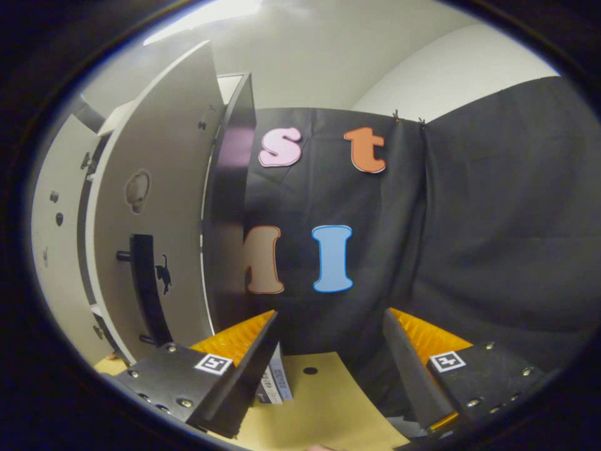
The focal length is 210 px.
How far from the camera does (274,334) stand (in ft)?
0.42

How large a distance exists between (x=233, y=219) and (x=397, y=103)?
157.1 cm

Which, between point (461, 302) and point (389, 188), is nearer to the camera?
point (461, 302)

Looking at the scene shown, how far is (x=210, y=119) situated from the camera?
0.33m

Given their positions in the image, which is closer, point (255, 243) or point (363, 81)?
point (255, 243)

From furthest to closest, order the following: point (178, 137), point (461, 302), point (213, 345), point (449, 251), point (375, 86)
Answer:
point (375, 86) → point (449, 251) → point (461, 302) → point (178, 137) → point (213, 345)

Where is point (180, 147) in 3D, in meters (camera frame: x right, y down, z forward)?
(-0.196, -0.138, 0.257)

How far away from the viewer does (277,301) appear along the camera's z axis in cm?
81.4

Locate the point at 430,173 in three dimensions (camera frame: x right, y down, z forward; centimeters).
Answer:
(63.7, -30.7, 82.1)

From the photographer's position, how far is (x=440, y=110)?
2.543 feet

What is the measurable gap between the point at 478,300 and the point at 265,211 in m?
0.95

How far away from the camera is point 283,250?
82.8cm

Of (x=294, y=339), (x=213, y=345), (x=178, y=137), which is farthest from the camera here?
(x=294, y=339)

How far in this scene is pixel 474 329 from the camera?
445mm

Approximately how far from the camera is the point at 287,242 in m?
0.83

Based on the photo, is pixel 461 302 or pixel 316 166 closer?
pixel 461 302

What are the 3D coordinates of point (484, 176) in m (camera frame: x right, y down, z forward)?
(0.694, -0.225, 0.508)

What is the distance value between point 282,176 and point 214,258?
22.69 inches

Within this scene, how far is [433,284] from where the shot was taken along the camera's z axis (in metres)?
0.71

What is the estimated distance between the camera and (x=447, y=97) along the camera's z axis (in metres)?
0.69

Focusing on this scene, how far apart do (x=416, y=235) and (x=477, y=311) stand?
0.50 m

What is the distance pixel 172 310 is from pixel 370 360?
1.08m

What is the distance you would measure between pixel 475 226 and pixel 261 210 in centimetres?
87.5
